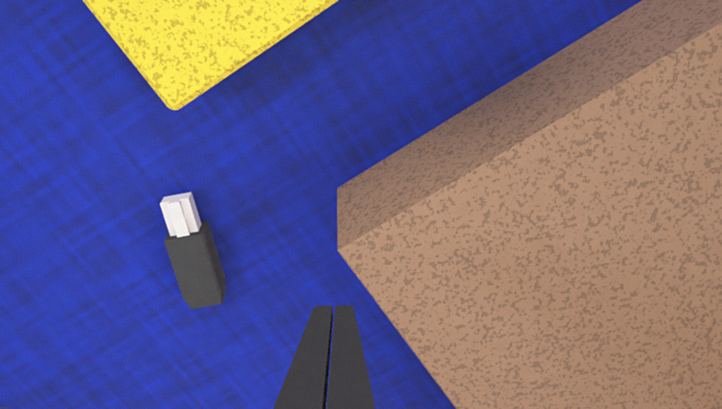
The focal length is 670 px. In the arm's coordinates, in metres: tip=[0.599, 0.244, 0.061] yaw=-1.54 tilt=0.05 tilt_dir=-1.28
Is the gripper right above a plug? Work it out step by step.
Plug: pixel (192, 252)
Spot straight below the gripper: (334, 157)
Offset right in the picture ≈ -0.058 m
Offset up in the picture ≈ -0.034 m
Picture right, in the arm's axes = (cos(yaw), sin(yaw)) = (cos(-1.54), sin(-1.54)) = (0.031, -1.000)
Picture up, in the arm's axes = (-sin(yaw), cos(yaw)) = (1.000, 0.031)
Move = offset right × picture right + offset up × picture up = -0.058 × (0.031, -1.000) + (-0.034) × (1.000, 0.031) = (-0.036, 0.057) m
Target = tip + move = (0.599, 0.244) + (-0.036, 0.057) = (0.563, 0.301) m
Distance to move = √((-0.036)² + 0.057²) = 0.067 m
Lined up (within 0.02 m)? 0.067 ≥ 0.02, so no
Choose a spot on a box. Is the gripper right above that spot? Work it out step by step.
Box: pixel (563, 227)
Spot straight below the gripper: (334, 157)
Offset right in the picture ≈ 0.077 m
Offset up in the picture ≈ -0.007 m
Picture right, in the arm's axes = (cos(yaw), sin(yaw)) = (cos(-1.54), sin(-1.54)) = (0.031, -1.000)
Picture up, in the arm's axes = (-sin(yaw), cos(yaw)) = (1.000, 0.031)
Move = offset right × picture right + offset up × picture up = 0.077 × (0.031, -1.000) + (-0.007) × (1.000, 0.031) = (-0.005, -0.077) m
Target = tip + move = (0.599, 0.244) + (-0.005, -0.077) = (0.594, 0.167) m
Distance to move = √((-0.005)² + (-0.077)²) = 0.077 m
Lined up (within 0.02 m)? 0.077 ≥ 0.02, so no
